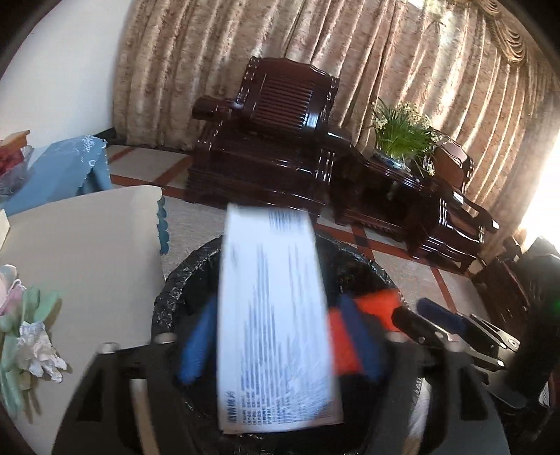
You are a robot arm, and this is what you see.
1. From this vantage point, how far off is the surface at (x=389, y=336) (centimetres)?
7.6 cm
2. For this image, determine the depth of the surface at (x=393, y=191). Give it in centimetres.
182.4 cm
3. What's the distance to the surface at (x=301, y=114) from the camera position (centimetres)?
136.7 cm
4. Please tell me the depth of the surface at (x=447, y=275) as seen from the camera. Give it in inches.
52.9 in
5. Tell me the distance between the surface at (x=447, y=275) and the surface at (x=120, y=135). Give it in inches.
134.1 in
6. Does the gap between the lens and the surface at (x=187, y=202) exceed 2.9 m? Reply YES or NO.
NO
